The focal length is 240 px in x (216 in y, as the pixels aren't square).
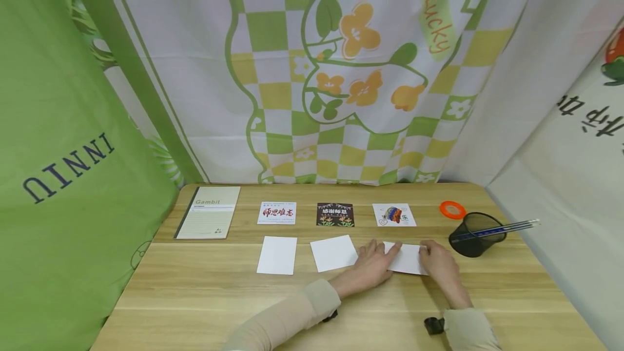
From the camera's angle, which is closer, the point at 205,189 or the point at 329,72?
the point at 329,72

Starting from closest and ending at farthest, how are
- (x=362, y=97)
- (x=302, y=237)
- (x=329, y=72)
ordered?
(x=329, y=72) < (x=362, y=97) < (x=302, y=237)

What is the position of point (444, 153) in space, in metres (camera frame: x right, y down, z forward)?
(0.407, -0.071, 0.702)

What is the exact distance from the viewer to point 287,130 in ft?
1.98

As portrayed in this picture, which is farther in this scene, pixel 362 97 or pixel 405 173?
pixel 405 173

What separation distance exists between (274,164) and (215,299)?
40.4 cm

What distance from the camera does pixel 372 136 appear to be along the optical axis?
2.017 ft

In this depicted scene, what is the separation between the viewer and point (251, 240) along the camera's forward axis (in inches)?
25.34

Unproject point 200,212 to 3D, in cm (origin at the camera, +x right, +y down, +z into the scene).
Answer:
(-32.6, 12.6, 71.0)

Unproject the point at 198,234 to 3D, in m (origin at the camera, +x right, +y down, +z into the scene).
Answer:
(-0.303, 0.183, 0.652)

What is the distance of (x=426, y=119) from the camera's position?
1.996 ft

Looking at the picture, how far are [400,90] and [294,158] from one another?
0.35m

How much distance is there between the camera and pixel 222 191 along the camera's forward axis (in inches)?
30.50

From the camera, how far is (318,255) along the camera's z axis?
0.60 metres

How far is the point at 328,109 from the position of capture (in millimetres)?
549

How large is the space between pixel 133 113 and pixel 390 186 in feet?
2.55

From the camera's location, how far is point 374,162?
0.69 meters

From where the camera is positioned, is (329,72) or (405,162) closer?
(329,72)

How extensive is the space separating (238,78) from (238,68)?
2.3 cm

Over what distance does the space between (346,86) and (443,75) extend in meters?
0.22

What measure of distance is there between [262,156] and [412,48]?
1.500ft

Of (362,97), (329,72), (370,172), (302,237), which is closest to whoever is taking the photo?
(329,72)

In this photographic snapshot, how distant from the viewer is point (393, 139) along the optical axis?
2.014ft
